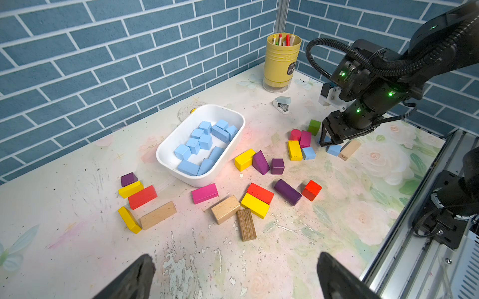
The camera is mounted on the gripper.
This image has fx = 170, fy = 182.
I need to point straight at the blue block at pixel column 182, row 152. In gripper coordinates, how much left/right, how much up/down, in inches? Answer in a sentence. The sideways and vertical offset from the gripper's axis to the blue block at pixel column 182, row 152 is 5.5 inches to the left and 3.8 inches down.
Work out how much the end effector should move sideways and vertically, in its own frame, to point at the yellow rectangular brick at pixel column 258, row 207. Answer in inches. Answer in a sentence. To line the gripper up with the yellow rectangular brick at pixel column 258, row 207 in its own frame, it should move 2.1 inches to the right and 6.6 inches down.
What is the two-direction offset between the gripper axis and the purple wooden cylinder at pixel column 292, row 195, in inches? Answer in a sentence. To center the purple wooden cylinder at pixel column 292, row 195 on the tool axis, the gripper moves 5.1 inches to the right and 5.8 inches down.
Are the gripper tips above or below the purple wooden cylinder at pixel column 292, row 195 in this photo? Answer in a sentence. In the photo, the gripper tips are below the purple wooden cylinder at pixel column 292, row 195.
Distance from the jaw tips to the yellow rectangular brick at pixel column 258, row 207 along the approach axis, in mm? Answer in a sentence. For the fingertips to be even with the yellow rectangular brick at pixel column 258, row 207, the arm must advance 225 millimetres.
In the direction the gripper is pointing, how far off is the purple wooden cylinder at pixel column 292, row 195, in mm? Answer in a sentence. For the fingertips to be even with the purple wooden cylinder at pixel column 292, row 195, the arm must advance 237 millimetres.
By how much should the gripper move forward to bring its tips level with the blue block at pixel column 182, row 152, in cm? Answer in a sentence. The blue block at pixel column 182, row 152 lies ahead of the gripper tips, along the gripper axis, by 34.6 centimetres.
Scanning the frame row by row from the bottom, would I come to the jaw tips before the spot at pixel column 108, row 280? No.
